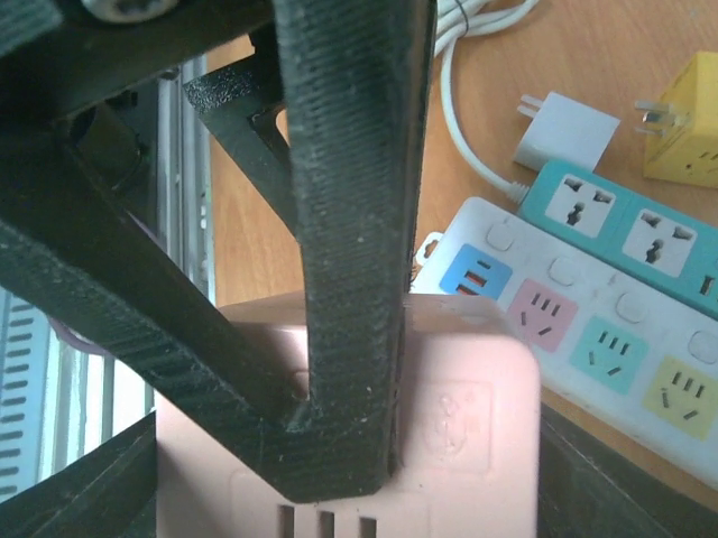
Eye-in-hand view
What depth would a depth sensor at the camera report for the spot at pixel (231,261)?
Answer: 318 mm.
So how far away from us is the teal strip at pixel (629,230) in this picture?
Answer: 265 mm.
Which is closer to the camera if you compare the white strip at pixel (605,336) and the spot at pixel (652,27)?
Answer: The white strip at pixel (605,336).
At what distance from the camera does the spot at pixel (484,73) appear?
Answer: 345 mm.
